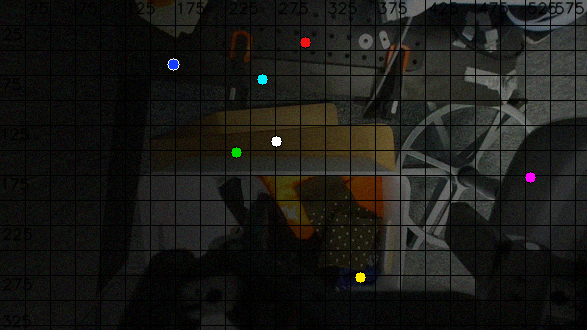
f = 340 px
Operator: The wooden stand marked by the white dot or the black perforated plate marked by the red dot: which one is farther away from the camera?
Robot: The wooden stand
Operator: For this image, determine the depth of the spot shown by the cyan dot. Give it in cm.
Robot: About 51.9 centimeters
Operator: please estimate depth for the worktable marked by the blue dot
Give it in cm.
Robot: About 50.9 centimeters
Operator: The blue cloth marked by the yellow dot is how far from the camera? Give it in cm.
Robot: About 60.7 centimeters
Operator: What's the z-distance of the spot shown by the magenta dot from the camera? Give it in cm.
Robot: About 57.2 centimeters
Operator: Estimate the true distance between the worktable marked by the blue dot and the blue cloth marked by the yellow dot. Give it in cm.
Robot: About 47.6 centimeters
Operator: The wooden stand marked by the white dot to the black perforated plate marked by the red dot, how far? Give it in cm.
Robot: About 18.9 centimeters
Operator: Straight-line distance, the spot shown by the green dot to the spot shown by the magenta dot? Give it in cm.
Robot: About 51.2 centimeters
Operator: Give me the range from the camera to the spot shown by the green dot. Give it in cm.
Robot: About 61.8 centimeters
